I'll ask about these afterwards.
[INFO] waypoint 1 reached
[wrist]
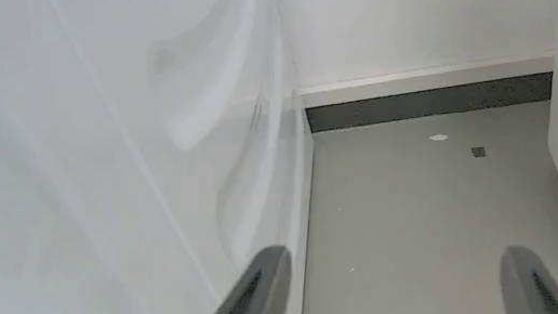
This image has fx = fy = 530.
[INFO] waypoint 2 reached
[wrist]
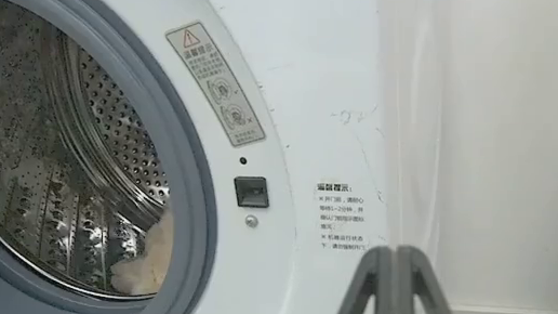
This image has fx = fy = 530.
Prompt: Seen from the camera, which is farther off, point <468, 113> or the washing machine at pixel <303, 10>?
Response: point <468, 113>

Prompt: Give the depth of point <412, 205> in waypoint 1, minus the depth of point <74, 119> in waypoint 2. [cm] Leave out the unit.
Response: -14

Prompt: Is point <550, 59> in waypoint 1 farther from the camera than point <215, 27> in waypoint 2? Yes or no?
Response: Yes

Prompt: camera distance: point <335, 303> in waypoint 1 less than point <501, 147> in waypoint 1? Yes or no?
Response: Yes

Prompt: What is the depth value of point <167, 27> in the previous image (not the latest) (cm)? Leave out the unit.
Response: 32

